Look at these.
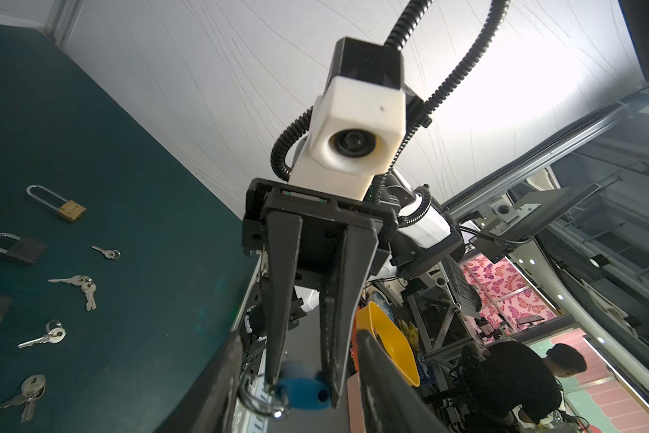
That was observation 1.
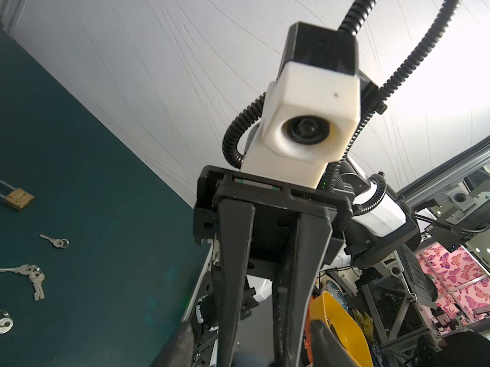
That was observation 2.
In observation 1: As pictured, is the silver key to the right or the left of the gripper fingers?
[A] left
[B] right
[A]
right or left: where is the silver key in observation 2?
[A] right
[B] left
[B]
